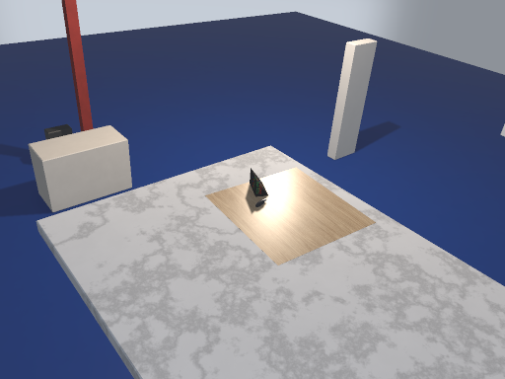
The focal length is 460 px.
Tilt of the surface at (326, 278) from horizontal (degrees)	0
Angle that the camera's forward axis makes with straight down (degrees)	58
